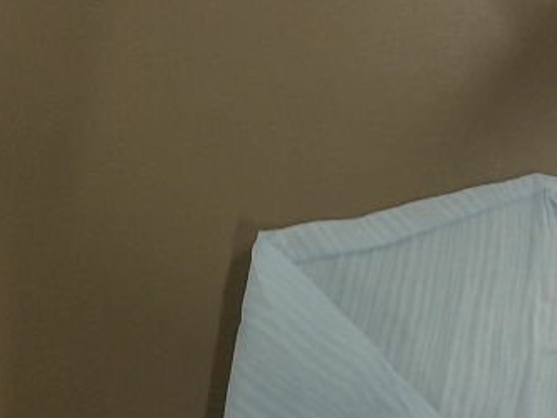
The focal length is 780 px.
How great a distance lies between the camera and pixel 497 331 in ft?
1.162

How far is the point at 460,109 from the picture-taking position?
1.262 ft

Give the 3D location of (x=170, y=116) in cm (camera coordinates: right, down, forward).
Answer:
(-4.8, -4.1, 35.0)

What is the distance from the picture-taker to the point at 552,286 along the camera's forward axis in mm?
368

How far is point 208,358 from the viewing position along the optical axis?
0.322m

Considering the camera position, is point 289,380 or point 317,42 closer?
point 289,380

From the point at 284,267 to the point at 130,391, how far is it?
84 mm

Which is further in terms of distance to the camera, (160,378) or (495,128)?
(495,128)

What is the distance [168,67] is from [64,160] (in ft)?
0.208

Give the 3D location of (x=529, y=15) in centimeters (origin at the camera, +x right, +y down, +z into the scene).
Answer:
(13.1, -10.0, 40.9)

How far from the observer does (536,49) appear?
405 mm

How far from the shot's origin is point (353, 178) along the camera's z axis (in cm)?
36.1

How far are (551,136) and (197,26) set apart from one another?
0.599 ft

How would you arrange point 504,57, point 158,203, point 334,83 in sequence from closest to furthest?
point 158,203 < point 334,83 < point 504,57

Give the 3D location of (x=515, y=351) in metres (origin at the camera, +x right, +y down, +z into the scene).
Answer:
(0.109, 0.066, 0.353)

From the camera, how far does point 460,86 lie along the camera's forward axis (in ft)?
1.275

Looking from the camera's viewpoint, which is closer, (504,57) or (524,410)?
(524,410)

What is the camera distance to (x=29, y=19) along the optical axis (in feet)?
1.144

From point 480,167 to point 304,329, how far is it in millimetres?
121

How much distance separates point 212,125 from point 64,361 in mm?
121

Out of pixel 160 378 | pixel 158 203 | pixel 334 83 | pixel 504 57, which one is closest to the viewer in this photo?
pixel 160 378

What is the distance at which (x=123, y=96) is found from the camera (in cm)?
34.8

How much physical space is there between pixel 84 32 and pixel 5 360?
146 millimetres
